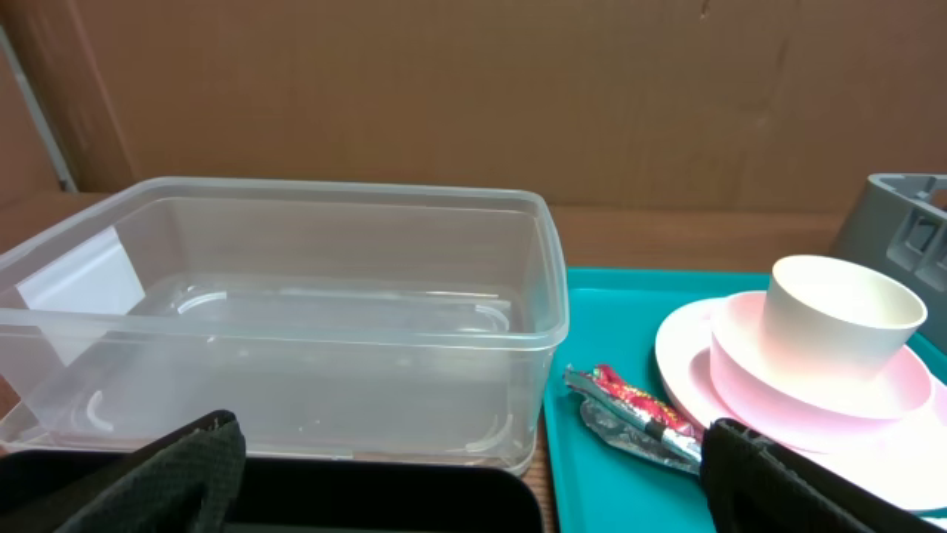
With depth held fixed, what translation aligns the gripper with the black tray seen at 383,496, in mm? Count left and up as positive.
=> (45, -135)
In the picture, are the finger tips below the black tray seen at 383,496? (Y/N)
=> N
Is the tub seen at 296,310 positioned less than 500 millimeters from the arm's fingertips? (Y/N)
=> Y
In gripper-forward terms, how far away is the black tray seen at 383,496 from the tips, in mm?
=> 93
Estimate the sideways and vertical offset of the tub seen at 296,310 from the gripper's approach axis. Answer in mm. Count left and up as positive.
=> (150, -137)
